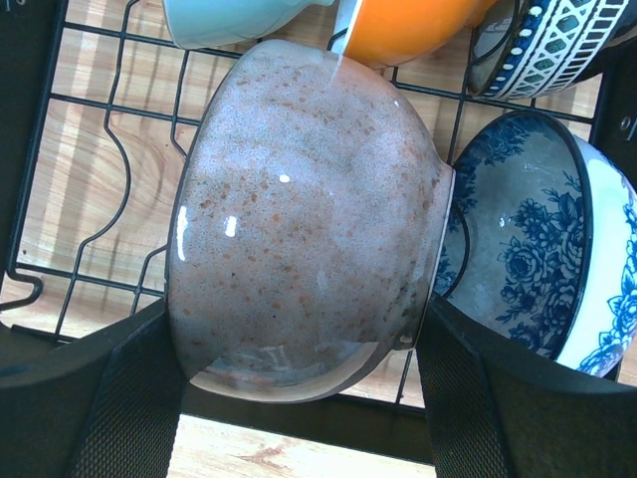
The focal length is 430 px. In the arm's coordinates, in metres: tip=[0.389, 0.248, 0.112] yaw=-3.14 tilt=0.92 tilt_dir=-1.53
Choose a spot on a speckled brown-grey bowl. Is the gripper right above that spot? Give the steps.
Speckled brown-grey bowl: pixel (304, 209)
Where the gripper would land: (306, 292)
Error right in the image ≈ 0.004 m
Error up in the image ≈ 0.023 m
Image right, in the arm's axes = (cos(yaw), sin(yaw)) = (cos(-3.14), sin(-3.14)) = (-1.000, -0.002)
Image up, in the arm's axes = (-sin(yaw), cos(yaw)) = (0.002, -1.000)
Move = error right × image right + error up × image up = 0.004 × (-1.000, -0.002) + 0.023 × (0.002, -1.000) = (-0.004, -0.023) m
Goal = tip + move = (0.389, 0.248) + (-0.004, -0.023) = (0.385, 0.225) m
Distance to move = √((-0.004)² + (-0.023)²) = 0.023 m
Lined up (within 0.02 m)? 0.023 ≥ 0.02, so no
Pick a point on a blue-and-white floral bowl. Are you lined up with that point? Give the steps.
Blue-and-white floral bowl: pixel (542, 249)
Where the gripper would land: (306, 292)
Error right in the image ≈ 0.102 m
Error up in the image ≈ 0.016 m
Image right, in the arm's axes = (cos(yaw), sin(yaw)) = (cos(-3.14), sin(-3.14)) = (-1.000, -0.002)
Image up, in the arm's axes = (-sin(yaw), cos(yaw)) = (0.002, -1.000)
Move = error right × image right + error up × image up = 0.102 × (-1.000, -0.002) + 0.016 × (0.002, -1.000) = (-0.102, -0.016) m
Goal = tip + move = (0.389, 0.248) + (-0.102, -0.016) = (0.287, 0.232) m
Distance to move = √((-0.102)² + (-0.016)²) = 0.103 m
Lined up (within 0.02 m)? 0.103 ≥ 0.02, so no
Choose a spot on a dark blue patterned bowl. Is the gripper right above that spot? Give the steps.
Dark blue patterned bowl: pixel (562, 35)
Where the gripper would land: (306, 292)
Error right in the image ≈ 0.087 m
Error up in the image ≈ 0.087 m
Image right, in the arm's axes = (cos(yaw), sin(yaw)) = (cos(-3.14), sin(-3.14)) = (-1.000, -0.002)
Image up, in the arm's axes = (-sin(yaw), cos(yaw)) = (0.002, -1.000)
Move = error right × image right + error up × image up = 0.087 × (-1.000, -0.002) + 0.087 × (0.002, -1.000) = (-0.087, -0.087) m
Goal = tip + move = (0.389, 0.248) + (-0.087, -0.087) = (0.302, 0.161) m
Distance to move = √((-0.087)² + (-0.087)²) = 0.123 m
Lined up (within 0.02 m)? 0.123 ≥ 0.02, so no
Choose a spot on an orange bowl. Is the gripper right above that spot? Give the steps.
Orange bowl: pixel (413, 25)
Where the gripper would land: (306, 292)
Error right in the image ≈ 0.038 m
Error up in the image ≈ 0.097 m
Image right, in the arm's axes = (cos(yaw), sin(yaw)) = (cos(-3.14), sin(-3.14)) = (-1.000, -0.002)
Image up, in the arm's axes = (-sin(yaw), cos(yaw)) = (0.002, -1.000)
Move = error right × image right + error up × image up = 0.038 × (-1.000, -0.002) + 0.097 × (0.002, -1.000) = (-0.038, -0.097) m
Goal = tip + move = (0.389, 0.248) + (-0.038, -0.097) = (0.351, 0.151) m
Distance to move = √((-0.038)² + (-0.097)²) = 0.104 m
Lined up (within 0.02 m)? 0.104 ≥ 0.02, so no
